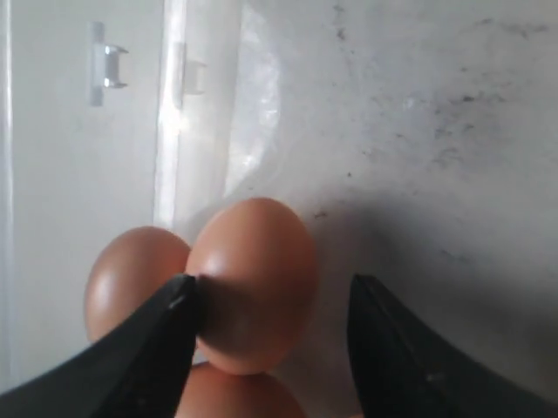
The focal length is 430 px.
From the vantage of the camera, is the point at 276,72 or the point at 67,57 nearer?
the point at 276,72

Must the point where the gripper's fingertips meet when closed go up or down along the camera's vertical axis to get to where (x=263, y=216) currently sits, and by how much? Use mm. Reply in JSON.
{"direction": "up", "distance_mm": 25}

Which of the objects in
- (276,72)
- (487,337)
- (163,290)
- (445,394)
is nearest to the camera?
(445,394)

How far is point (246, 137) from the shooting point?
0.159 m

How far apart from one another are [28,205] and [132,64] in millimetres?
116

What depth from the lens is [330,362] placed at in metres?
0.152

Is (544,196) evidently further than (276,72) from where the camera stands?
No

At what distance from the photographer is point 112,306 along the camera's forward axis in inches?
5.19

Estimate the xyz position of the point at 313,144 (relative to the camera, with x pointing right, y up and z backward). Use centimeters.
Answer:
(1.2, 1.5, -14.5)

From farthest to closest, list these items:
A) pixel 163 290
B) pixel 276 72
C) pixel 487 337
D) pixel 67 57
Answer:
pixel 67 57, pixel 276 72, pixel 487 337, pixel 163 290

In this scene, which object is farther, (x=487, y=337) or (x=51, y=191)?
(x=51, y=191)

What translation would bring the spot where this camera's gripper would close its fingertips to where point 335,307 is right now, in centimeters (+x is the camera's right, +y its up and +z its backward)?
(2.0, -0.9, -2.8)

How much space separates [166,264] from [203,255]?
0.029 m

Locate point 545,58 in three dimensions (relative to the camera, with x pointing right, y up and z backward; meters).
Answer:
(0.067, 0.033, -0.109)

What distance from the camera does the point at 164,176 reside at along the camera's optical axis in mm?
184

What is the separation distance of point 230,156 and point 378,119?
0.194ft

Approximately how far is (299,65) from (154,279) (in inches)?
3.32

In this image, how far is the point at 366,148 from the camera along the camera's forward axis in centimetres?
13.5

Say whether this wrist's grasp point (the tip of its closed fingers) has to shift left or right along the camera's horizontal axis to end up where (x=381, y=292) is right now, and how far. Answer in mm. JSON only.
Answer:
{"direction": "right", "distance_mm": 26}

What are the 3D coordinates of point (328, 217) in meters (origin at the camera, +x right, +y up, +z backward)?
(0.017, -0.009, -0.145)

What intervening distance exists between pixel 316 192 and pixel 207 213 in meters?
0.051

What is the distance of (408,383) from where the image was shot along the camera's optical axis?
0.251ft

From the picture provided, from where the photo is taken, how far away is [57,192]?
0.750 feet

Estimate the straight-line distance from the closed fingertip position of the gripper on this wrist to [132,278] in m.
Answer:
0.047

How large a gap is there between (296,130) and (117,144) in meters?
0.094

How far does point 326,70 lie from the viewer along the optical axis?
0.139 meters

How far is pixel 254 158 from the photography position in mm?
159
